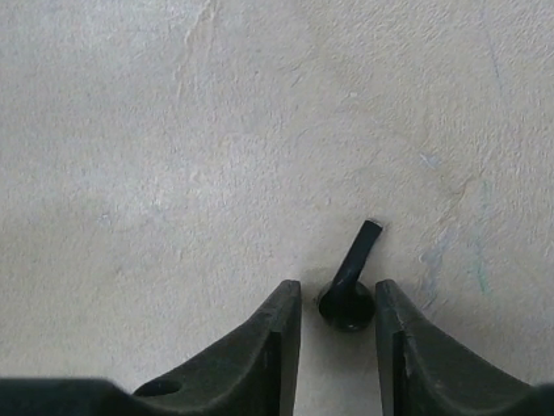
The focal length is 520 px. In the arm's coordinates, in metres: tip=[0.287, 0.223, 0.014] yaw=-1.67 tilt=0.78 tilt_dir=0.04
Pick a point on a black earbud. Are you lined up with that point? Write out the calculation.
Black earbud: at (347, 303)
Where the gripper would land if lowered vertically: (339, 290)
Offset right in the picture ≈ 0.002 m
Offset up in the picture ≈ -0.004 m
Picture right, in the arm's axes = (cos(yaw), sin(yaw)) = (cos(-1.67), sin(-1.67)) = (-0.099, -0.995)
Picture up, in the arm's axes = (-sin(yaw), cos(yaw)) = (0.995, -0.099)
Move = offset right × picture right + offset up × picture up = 0.002 × (-0.099, -0.995) + (-0.004) × (0.995, -0.099) = (-0.004, -0.002) m
New position = tip + move = (0.287, 0.223) + (-0.004, -0.002) = (0.283, 0.221) m
Length of the move = √((-0.004)² + (-0.002)²) = 0.004 m
Lined up (within 0.02 m)? 0.004 < 0.02, so yes
